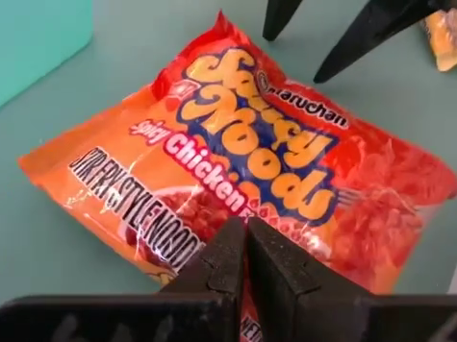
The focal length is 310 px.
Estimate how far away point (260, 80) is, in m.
0.13
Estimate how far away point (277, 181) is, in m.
0.11
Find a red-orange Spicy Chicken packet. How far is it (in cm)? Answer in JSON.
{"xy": [242, 187], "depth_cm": 10.9}
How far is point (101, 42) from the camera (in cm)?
18.4
